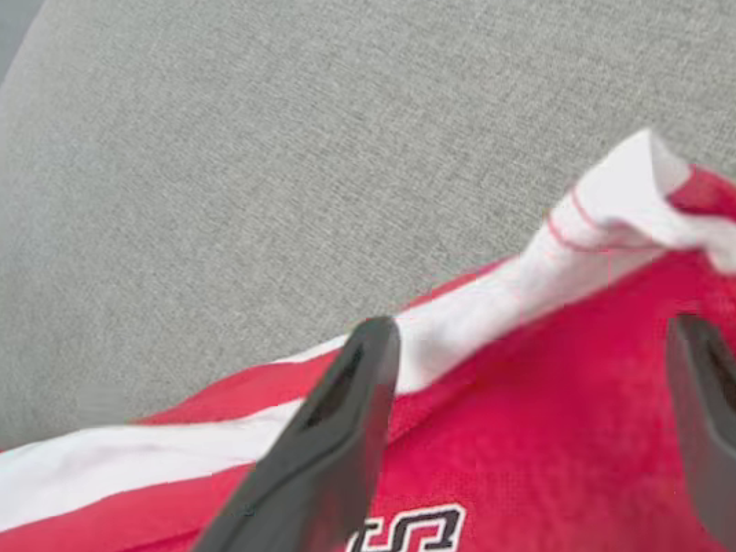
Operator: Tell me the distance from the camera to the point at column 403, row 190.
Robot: 7.5 inches
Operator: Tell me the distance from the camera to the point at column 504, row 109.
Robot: 6.9 inches
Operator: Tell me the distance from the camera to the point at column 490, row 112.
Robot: 7.0 inches
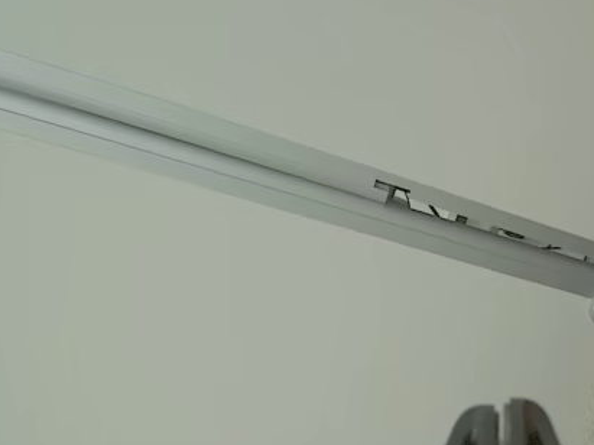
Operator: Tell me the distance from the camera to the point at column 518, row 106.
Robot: 26.2 inches
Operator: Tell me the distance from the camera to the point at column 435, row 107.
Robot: 26.9 inches
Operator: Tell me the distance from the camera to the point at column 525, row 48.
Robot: 25.7 inches
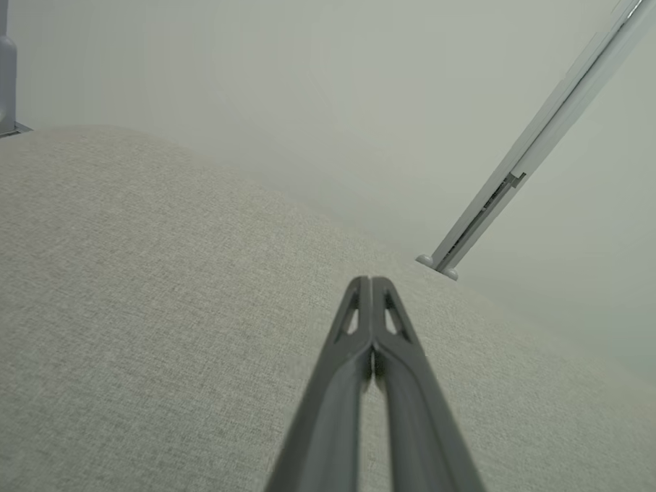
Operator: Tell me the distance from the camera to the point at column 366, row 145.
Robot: 27.6 inches
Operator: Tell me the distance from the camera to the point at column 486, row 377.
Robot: 11.9 inches
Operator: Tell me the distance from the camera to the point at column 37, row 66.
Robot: 30.1 inches
